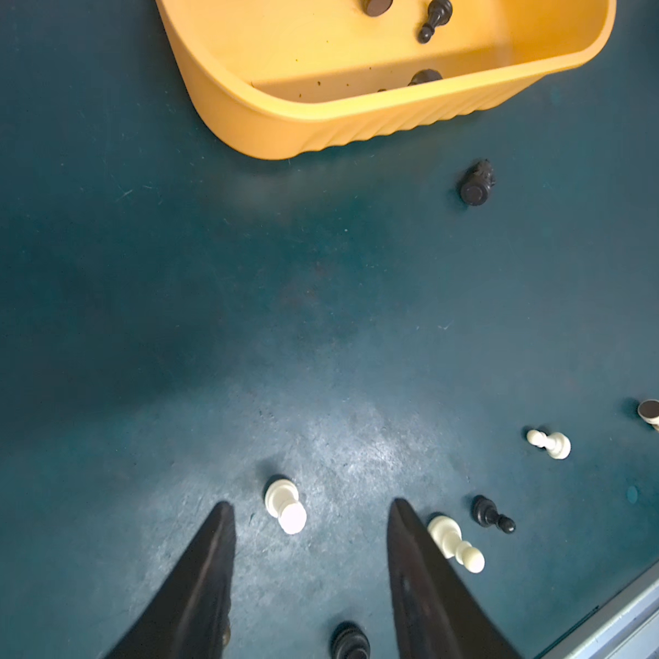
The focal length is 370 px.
Gust hitting the cream-white pawn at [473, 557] on its centre-facing side: would it move right or left in the photo?
A. right
B. left
Answer: A
Suppose the picture is shown in a mirror. Does the cream-white pawn then appear on the right?
A. no
B. yes
Answer: A
